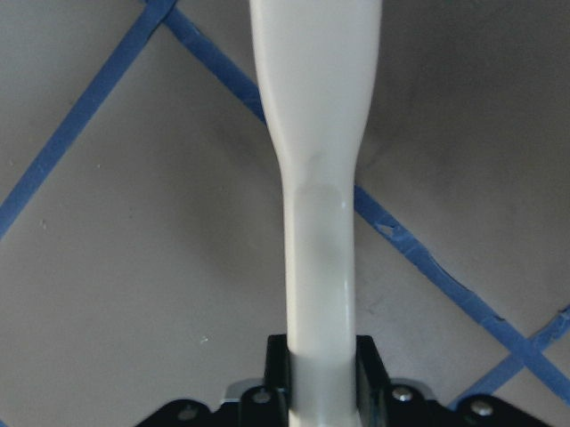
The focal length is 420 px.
Ranking point 506,94 and point 57,319 by depth, the farther comes out as point 57,319.
Between point 378,105 and point 292,103, the one that comes first in depth is point 292,103.
The distance between the lens and point 201,320 is 0.23 m.
Seen from the camera, point 221,236 lies at a depth of 0.22 m.
From the lens, point 49,301 is about 0.23 m away.
Going straight from point 201,320 to point 378,105 covers 0.15 m.
